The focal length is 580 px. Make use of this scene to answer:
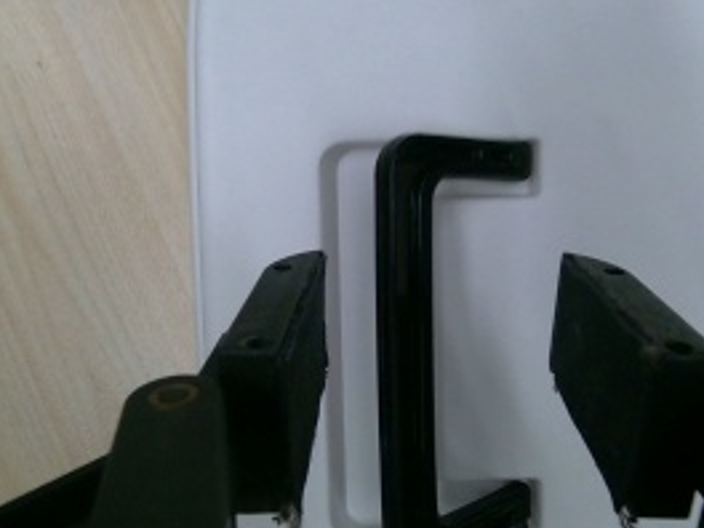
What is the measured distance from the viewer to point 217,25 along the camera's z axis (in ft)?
0.495

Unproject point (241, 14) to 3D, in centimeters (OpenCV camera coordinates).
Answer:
(-2.9, -6.5, 15.1)

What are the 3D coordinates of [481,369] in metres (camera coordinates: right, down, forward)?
(0.036, 0.029, 0.159)

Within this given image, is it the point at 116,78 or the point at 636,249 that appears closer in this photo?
the point at 636,249

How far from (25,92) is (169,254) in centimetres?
6.6

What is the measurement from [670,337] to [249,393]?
54 mm

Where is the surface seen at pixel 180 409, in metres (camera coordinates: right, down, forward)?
(-0.019, 0.016, 0.067)

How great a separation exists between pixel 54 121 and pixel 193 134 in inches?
2.17

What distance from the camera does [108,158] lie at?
0.182m

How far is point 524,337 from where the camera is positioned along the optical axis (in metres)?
0.158

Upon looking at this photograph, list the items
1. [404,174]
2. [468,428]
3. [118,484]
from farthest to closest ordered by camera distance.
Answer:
1. [468,428]
2. [404,174]
3. [118,484]

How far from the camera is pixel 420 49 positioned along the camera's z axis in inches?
5.96

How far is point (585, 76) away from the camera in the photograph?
15.1cm

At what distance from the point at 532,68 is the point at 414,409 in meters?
0.094

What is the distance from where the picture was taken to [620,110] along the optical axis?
5.95 inches

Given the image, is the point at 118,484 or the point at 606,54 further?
the point at 606,54

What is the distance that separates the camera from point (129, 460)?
59 millimetres

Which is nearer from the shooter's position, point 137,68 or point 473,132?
point 473,132

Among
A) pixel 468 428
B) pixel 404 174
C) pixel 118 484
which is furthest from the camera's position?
pixel 468 428

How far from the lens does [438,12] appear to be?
0.150m

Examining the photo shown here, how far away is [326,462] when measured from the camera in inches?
6.40

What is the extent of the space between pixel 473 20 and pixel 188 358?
13.2cm
